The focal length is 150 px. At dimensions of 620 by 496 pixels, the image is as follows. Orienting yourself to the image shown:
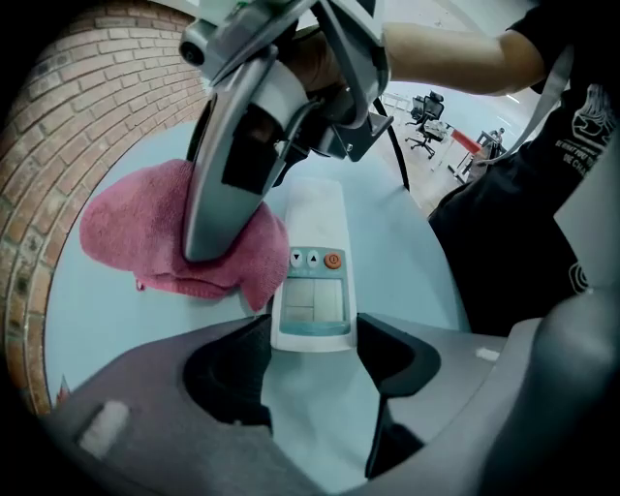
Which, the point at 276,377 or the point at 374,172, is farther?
the point at 374,172

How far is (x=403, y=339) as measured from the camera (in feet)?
0.129

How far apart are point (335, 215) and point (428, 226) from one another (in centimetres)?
14.9

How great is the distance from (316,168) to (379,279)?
6.45 inches

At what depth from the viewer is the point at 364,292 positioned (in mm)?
114

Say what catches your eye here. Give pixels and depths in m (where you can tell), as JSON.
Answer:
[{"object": "pink cloth", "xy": [146, 233]}, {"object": "remote control", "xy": [312, 282], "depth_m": 0.090}]

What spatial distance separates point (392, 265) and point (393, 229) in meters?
0.046

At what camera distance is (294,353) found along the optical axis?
87 millimetres

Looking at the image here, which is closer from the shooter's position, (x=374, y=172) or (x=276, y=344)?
(x=276, y=344)

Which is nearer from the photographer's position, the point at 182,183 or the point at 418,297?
the point at 182,183

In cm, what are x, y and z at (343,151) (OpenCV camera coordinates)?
(2.6, -7.8, 11.1)

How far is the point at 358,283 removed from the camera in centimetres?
11.7

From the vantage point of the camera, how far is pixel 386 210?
165mm

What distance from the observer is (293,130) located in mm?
70

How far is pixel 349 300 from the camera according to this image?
7.5cm

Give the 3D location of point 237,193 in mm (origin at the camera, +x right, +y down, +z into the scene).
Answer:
(-41, -27, 73)

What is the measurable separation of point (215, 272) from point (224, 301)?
0.024 metres

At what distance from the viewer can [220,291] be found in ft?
0.337
